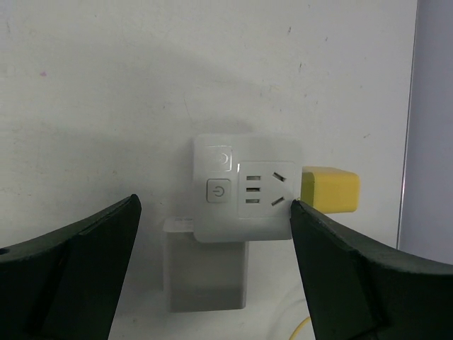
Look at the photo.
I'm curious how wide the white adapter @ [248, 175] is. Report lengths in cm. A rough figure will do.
6
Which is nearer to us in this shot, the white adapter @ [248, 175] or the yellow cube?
white adapter
